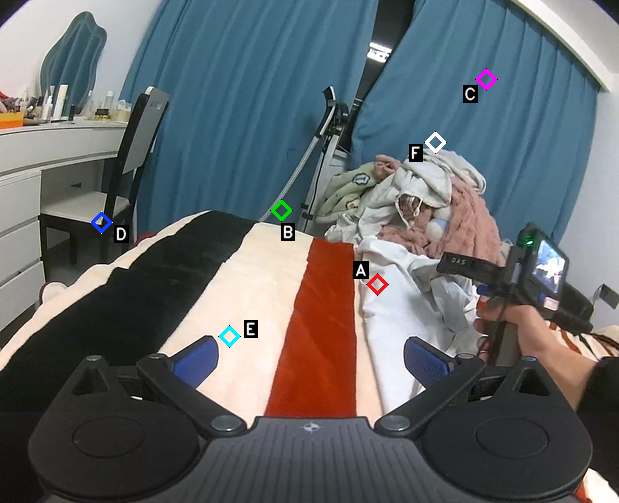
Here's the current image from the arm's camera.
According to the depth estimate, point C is 123.8 cm from the camera.
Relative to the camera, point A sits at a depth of 46.4 cm.
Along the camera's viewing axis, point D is 91.0 cm out.
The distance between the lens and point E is 27.8 cm.
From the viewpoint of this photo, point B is 147.6 cm away.
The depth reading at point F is 142.3 cm.
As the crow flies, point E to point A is 26.9 cm.
